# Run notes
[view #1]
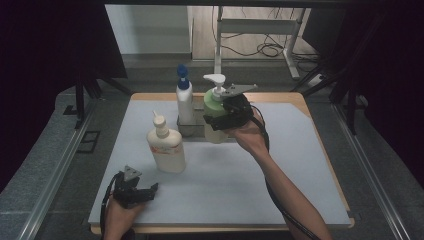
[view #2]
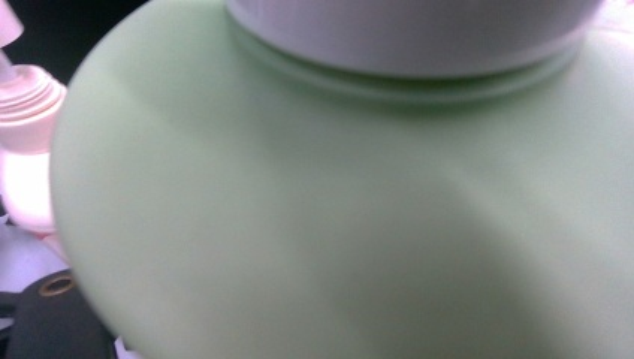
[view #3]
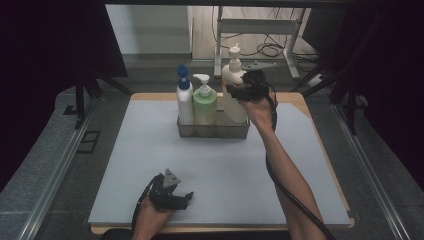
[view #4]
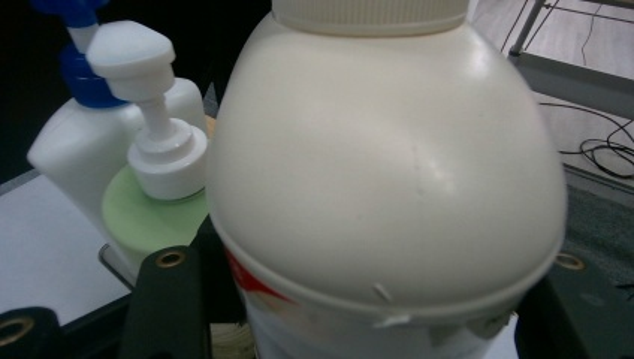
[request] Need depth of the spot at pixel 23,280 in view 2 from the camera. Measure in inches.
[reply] 11.5 inches
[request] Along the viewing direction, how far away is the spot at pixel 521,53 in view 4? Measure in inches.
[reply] 50.8 inches
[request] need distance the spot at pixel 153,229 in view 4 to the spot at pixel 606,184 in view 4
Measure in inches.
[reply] 69.2 inches
